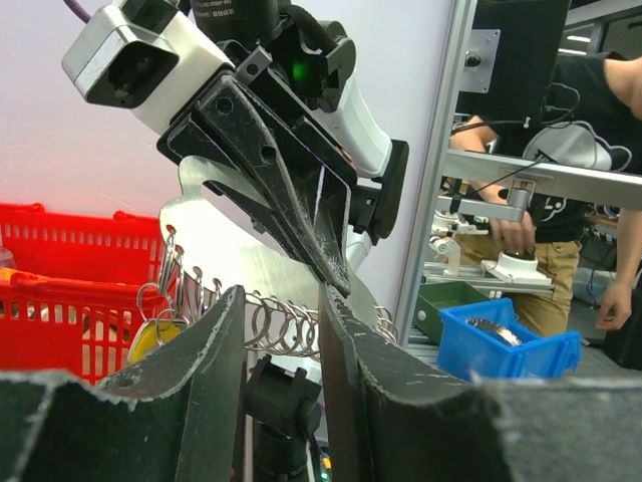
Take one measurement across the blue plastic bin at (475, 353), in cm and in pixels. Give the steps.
Actual span: about 24.5 cm
Edges: (442, 340), (579, 337)
Span in pixels = sqrt((579 - 442)^2 + (340 - 337)^2) = 137 px
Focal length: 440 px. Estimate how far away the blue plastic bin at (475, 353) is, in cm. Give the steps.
Depth = focal length * actual span / span in pixels = 440 * 24.5 / 137 = 78.7 cm
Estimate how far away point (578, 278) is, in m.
3.81
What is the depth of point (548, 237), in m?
1.32
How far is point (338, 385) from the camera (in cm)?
9.1
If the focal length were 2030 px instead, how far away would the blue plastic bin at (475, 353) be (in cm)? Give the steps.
Depth = focal length * actual span / span in pixels = 2030 * 24.5 / 137 = 363.0 cm
